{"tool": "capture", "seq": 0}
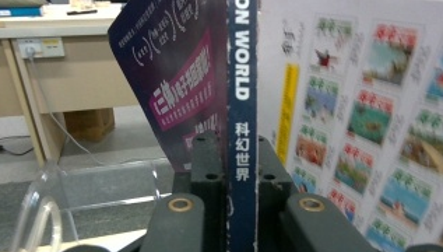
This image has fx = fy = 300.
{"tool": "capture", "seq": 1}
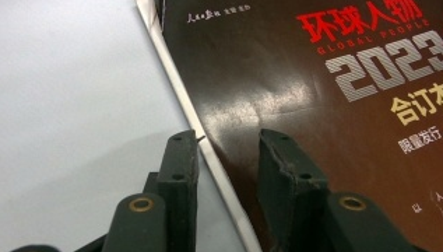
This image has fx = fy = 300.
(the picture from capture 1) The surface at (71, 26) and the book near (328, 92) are 0.11 metres apart.
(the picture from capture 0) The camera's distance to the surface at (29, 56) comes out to 1.23 metres.
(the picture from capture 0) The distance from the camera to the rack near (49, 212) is 0.20 metres.
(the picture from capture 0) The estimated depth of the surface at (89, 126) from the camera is 1.77 metres.
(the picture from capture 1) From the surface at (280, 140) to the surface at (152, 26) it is 0.08 metres.
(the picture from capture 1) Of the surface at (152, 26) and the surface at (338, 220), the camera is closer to the surface at (338, 220).
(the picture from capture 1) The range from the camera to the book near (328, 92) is 0.13 metres.
